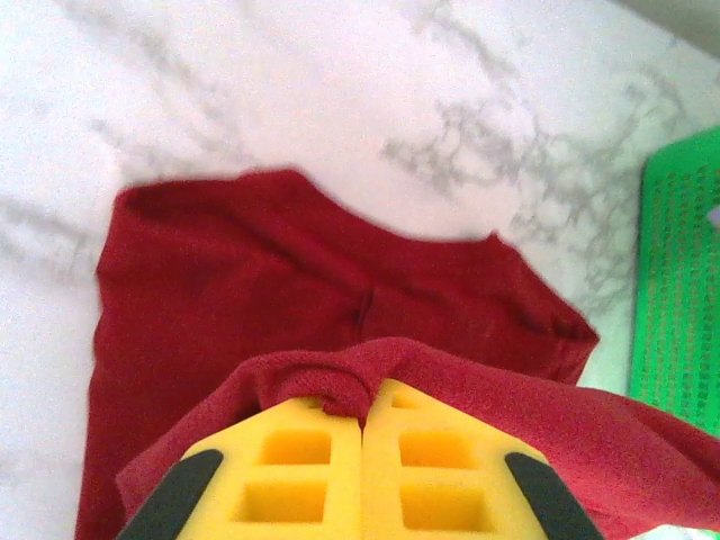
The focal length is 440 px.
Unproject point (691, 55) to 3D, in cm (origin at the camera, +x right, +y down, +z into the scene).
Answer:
(32.0, -20.4, 42.0)

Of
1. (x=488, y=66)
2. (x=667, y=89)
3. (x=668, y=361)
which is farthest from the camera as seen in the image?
(x=667, y=89)

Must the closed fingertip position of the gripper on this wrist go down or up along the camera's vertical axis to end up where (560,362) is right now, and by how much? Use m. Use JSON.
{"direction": "down", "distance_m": 0.041}

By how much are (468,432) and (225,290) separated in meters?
0.176

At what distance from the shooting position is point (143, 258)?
205 mm

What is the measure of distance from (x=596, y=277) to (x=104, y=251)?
1.183ft

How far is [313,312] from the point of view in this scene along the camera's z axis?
0.247 metres

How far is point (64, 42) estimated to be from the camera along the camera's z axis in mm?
195

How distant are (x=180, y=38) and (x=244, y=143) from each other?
0.189ft

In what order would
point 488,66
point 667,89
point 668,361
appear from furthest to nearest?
point 667,89 → point 668,361 → point 488,66

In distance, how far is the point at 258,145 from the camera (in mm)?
236

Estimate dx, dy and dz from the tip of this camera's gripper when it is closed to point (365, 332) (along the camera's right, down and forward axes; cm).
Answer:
(0.3, 0.8, 16.4)

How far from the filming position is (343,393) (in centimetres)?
7.9

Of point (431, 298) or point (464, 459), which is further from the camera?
point (431, 298)

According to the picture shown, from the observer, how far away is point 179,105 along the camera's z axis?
21.7 cm

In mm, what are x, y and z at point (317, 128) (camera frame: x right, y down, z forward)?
(-23, -79, 251)

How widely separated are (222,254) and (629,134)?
36.3 centimetres

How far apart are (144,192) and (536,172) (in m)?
0.269

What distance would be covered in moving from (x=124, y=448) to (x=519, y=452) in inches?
7.87

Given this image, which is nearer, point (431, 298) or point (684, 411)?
point (431, 298)

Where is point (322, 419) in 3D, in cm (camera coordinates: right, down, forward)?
(-0.6, 2.5, 7.4)

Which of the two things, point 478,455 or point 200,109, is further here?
point 200,109

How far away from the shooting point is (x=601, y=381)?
379 millimetres

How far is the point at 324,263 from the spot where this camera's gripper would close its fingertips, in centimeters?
15.7

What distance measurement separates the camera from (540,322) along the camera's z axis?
1.041 ft

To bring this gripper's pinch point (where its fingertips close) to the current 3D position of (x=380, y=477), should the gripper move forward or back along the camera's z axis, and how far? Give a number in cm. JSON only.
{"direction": "back", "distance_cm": 3.6}

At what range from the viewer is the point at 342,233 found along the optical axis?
0.836ft
